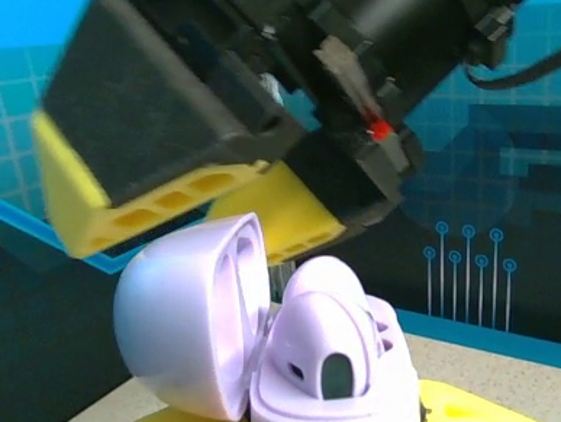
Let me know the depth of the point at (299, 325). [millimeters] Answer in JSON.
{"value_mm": 64}

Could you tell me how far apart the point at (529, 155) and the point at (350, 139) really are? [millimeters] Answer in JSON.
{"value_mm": 546}

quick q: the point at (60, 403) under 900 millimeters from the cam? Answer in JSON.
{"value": true}

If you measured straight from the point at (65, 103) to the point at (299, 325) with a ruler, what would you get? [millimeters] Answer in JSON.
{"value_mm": 105}

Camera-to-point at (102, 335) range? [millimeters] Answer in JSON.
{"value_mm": 684}

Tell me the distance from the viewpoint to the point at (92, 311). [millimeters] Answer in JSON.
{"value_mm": 670}

